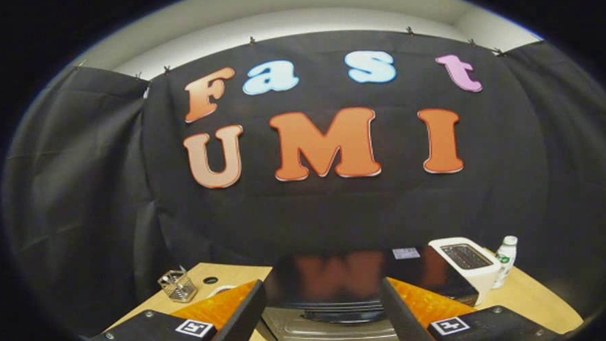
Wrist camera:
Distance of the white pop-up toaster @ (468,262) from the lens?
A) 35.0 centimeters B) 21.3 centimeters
A
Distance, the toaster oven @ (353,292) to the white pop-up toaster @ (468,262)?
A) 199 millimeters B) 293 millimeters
B
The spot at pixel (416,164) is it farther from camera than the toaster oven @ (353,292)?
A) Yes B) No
A
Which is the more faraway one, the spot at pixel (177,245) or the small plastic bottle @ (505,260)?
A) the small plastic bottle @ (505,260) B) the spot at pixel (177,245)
B
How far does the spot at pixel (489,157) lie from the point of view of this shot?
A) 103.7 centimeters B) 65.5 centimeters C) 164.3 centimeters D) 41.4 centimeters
B
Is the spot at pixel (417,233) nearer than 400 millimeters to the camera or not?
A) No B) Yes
A
